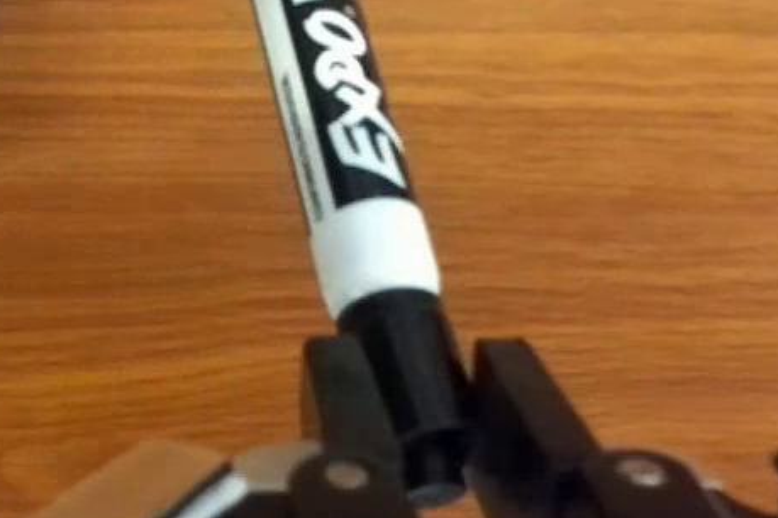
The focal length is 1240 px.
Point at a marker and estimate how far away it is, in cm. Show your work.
Pixel: (375, 259)
Edges: (298, 181), (404, 152)
Span in the image = sqrt((404 - 298)^2 + (181 - 152)^2) = 110 px
Actual span: about 1.6 cm
Depth = focal length * actual span / span in the image = 1240 * 1.6 / 110 = 18.0 cm
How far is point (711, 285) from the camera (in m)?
0.372
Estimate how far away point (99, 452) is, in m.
0.375
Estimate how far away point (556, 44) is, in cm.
34.4
